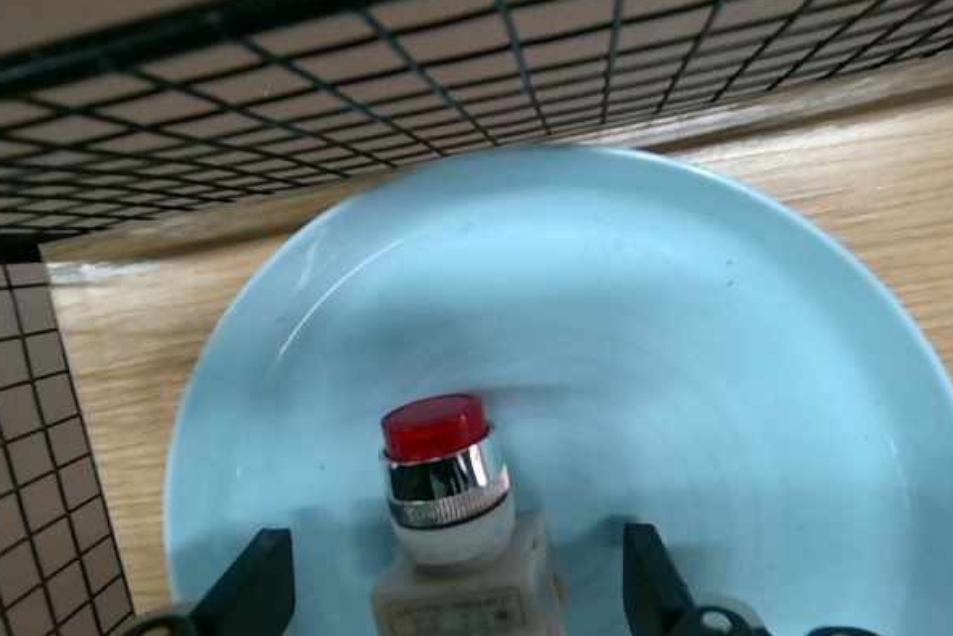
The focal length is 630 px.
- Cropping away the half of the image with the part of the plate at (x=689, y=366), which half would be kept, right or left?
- Left
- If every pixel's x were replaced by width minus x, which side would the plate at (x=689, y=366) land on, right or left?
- Left
